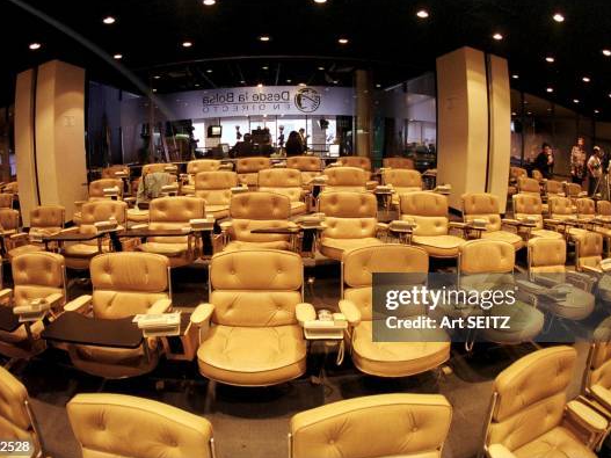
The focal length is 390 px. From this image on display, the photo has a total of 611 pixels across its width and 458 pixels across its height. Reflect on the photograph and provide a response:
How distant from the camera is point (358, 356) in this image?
84.4 inches

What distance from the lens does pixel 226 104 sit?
9.85 m

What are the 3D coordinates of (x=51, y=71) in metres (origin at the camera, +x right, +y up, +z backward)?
(-2.53, 1.57, -3.93)

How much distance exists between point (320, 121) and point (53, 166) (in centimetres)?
698

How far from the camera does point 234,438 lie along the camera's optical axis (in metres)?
1.93

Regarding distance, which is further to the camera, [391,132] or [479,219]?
[391,132]

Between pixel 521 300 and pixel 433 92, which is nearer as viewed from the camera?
pixel 521 300

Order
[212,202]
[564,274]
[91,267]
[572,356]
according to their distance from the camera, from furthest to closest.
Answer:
1. [212,202]
2. [564,274]
3. [91,267]
4. [572,356]

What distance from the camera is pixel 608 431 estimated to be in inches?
64.6

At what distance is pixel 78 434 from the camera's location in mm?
1297

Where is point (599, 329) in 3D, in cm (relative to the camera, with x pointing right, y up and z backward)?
(149, -51, -198)

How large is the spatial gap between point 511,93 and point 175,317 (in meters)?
7.19

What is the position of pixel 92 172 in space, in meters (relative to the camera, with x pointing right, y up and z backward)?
(-3.11, 0.83, -5.75)

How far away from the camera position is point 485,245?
3015 millimetres

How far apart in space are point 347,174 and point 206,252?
6.46ft

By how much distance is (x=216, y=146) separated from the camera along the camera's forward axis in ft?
32.8

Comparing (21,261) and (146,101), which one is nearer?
(21,261)

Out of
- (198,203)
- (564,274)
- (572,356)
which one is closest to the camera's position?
(572,356)

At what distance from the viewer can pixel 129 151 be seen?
29.0 feet

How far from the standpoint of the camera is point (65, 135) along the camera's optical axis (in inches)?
173

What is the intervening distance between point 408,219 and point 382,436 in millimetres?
3134

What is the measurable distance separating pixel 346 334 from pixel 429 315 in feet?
2.36

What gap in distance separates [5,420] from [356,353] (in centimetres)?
156
